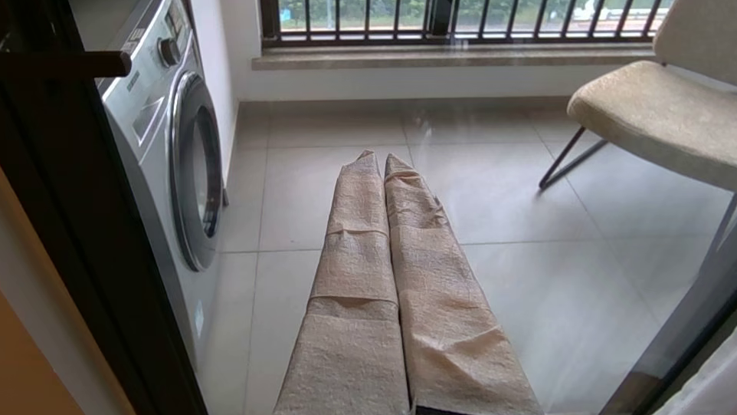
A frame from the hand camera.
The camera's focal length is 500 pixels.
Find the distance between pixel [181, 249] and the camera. ~3.5 feet
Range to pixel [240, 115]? ~7.1 feet
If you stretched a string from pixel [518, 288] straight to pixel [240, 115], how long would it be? ~4.5 feet
